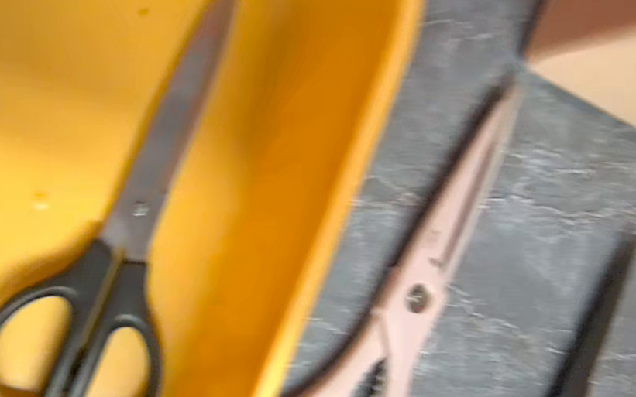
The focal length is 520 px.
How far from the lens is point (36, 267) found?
170 millimetres

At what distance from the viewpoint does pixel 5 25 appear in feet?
0.548

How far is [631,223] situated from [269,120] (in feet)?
0.575

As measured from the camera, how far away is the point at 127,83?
183 mm

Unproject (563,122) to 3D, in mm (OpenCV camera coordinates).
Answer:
(98, -27, 255)

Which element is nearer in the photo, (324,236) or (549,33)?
(324,236)

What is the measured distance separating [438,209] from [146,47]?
12.7 cm

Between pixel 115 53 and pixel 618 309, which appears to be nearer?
pixel 115 53

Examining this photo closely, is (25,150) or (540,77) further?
(540,77)

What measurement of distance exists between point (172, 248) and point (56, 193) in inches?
1.82

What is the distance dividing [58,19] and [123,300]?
0.095 metres

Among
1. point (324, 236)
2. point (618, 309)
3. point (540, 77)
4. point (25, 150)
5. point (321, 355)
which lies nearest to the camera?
point (324, 236)

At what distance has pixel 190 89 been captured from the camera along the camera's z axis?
190mm

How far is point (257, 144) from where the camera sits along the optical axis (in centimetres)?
19.8

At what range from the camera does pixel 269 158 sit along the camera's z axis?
0.193m

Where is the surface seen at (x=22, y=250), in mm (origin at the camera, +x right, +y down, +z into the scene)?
(-106, 17, 169)

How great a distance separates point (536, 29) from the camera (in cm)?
24.3

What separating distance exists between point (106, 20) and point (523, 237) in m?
0.191

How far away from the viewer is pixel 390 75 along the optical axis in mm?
151

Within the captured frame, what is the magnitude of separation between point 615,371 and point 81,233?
0.250 meters

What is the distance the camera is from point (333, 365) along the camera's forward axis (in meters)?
0.220

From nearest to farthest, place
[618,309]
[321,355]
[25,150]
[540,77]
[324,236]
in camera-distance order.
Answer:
[324,236], [25,150], [321,355], [540,77], [618,309]

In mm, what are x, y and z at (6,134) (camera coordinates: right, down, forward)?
(-109, -22, 167)
